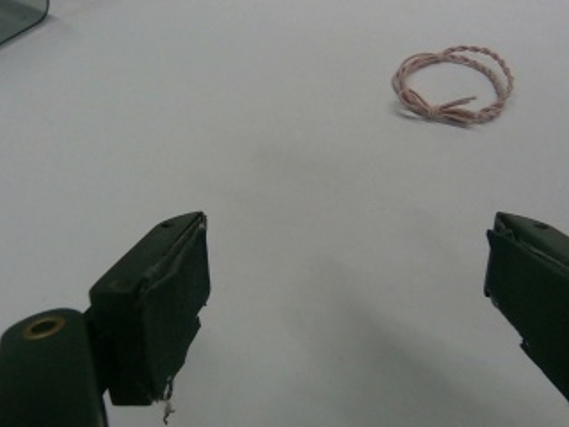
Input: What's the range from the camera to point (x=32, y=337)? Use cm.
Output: 6.2 cm
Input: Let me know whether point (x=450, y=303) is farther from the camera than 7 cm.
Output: yes
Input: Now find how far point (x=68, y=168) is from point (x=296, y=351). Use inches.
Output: 5.0 in
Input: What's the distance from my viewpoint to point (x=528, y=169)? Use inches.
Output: 6.6 in
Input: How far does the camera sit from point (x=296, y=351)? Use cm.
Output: 13.0 cm
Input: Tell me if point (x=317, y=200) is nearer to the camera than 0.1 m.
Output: no
